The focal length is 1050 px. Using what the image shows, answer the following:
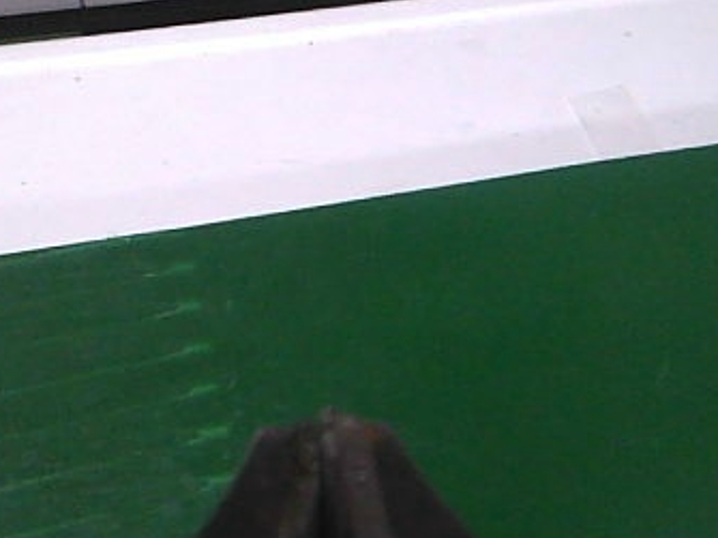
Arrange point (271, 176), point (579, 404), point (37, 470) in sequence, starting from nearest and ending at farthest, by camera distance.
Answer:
point (37, 470) < point (579, 404) < point (271, 176)

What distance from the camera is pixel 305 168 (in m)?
0.46

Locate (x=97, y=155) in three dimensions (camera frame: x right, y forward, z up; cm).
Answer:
(-11.3, 45.0, 4.9)

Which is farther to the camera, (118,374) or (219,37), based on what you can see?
(219,37)

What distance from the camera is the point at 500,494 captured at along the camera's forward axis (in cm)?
30.6

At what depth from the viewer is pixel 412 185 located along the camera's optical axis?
1.495ft

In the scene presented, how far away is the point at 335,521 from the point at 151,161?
0.37 meters

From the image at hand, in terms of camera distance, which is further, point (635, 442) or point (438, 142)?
point (438, 142)

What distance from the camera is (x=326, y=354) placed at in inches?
12.91

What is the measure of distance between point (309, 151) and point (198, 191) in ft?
0.17

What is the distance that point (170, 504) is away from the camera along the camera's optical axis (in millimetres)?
297

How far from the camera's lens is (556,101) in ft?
1.61

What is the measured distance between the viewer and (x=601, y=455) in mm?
315

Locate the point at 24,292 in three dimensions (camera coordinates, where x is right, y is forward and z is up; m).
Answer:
(-0.106, 0.332, -0.007)

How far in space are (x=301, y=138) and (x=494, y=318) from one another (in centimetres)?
16.1

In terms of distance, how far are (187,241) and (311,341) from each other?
0.06 meters

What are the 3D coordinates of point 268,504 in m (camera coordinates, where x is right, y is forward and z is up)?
(-0.008, 0.091, -0.020)

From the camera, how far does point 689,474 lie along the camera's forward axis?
31.3cm

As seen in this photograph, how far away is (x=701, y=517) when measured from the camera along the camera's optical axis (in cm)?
30.6

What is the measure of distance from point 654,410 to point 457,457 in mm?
63

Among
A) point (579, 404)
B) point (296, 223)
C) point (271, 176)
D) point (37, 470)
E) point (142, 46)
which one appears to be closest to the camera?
point (37, 470)

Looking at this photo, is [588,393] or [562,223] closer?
[588,393]

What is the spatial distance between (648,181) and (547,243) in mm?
48
